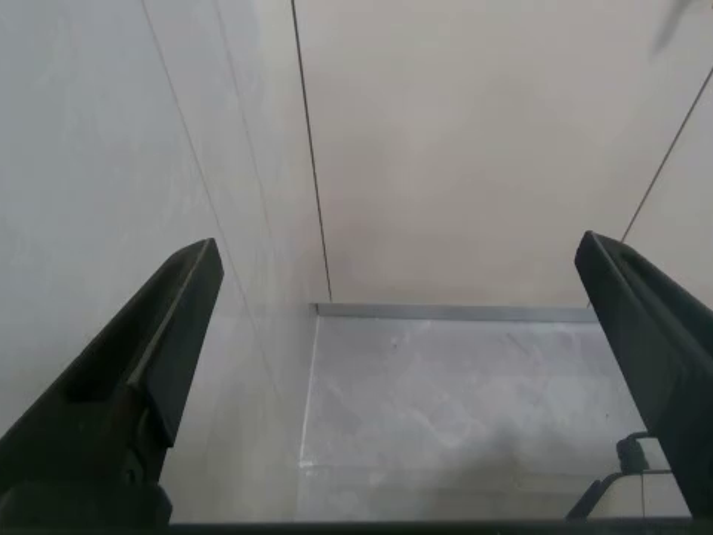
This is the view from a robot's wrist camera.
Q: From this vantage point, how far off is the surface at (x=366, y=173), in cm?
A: 54.6 cm
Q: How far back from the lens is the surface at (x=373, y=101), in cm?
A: 47.8 cm
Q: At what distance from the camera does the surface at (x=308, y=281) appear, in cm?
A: 67.7 cm
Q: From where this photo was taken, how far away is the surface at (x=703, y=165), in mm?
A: 539 mm
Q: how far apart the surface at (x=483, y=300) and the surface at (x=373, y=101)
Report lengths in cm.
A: 36.9 cm
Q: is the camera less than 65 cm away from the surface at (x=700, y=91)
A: yes
